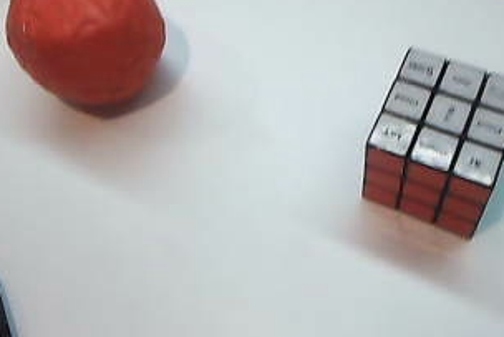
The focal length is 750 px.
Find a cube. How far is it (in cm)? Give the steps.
Location: (440, 136)
Endpoints: (412, 215), (465, 65)
Span in the image = √((465 − 412)² + (215 − 65)²) = 159 px
Real span ≈ 7.6 cm
Depth = focal length × real span / span in the image = 750 × 7.6 / 159 = 35.8 cm
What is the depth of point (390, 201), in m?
0.367
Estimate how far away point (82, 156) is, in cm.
38.9
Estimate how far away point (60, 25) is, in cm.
34.9
